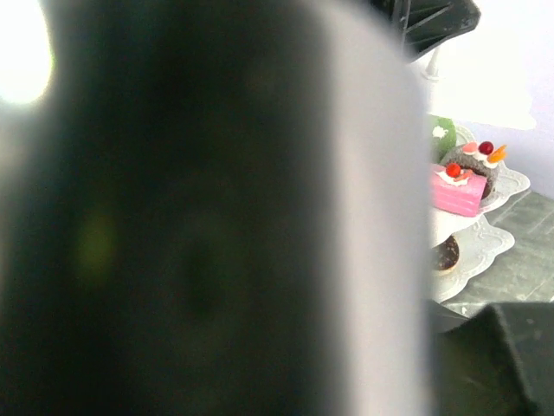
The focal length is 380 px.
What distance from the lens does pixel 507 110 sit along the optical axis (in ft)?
0.87

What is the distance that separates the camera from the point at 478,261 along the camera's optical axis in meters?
0.45

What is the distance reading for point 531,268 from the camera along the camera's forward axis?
46.1 cm

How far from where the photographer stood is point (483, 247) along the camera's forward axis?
1.538 feet

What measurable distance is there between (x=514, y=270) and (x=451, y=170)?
218 mm

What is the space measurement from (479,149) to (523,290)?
0.716ft

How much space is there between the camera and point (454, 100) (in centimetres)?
27.5

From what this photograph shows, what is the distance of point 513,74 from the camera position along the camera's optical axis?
29.8cm

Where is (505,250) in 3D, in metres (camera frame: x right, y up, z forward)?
(0.298, -0.055, 0.461)

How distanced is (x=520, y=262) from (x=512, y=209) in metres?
0.09

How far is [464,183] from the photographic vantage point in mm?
344

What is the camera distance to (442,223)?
0.35 meters

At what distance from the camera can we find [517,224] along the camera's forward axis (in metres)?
0.51

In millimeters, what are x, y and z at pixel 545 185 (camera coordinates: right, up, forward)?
(412, 34, 532)

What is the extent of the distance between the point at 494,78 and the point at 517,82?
0.02 metres

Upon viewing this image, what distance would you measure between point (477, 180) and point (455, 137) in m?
0.07

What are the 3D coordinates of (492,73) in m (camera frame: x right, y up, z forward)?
(0.183, 0.115, 0.299)
